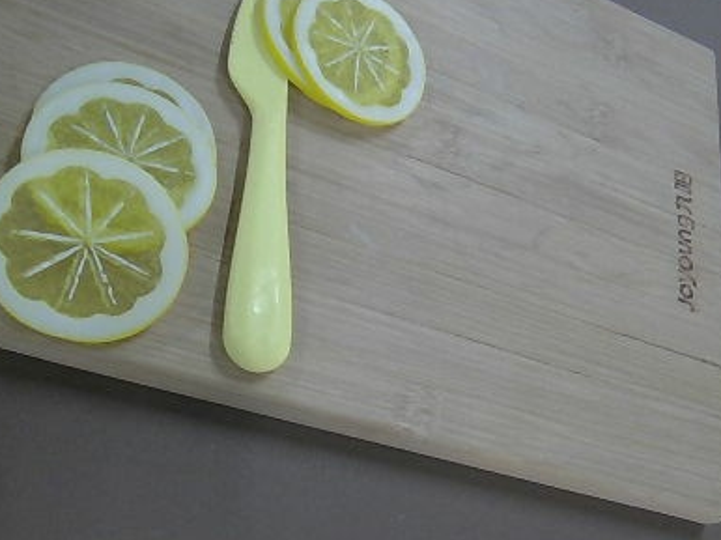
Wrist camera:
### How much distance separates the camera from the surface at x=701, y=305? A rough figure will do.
37cm

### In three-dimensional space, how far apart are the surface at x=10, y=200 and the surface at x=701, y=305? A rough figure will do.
27cm

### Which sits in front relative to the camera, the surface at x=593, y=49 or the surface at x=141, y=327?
The surface at x=141, y=327

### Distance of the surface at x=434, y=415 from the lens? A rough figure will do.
30cm

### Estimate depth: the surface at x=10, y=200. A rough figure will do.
26cm

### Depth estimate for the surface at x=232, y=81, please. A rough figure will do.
32cm

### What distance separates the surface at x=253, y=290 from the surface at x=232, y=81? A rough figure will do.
8cm

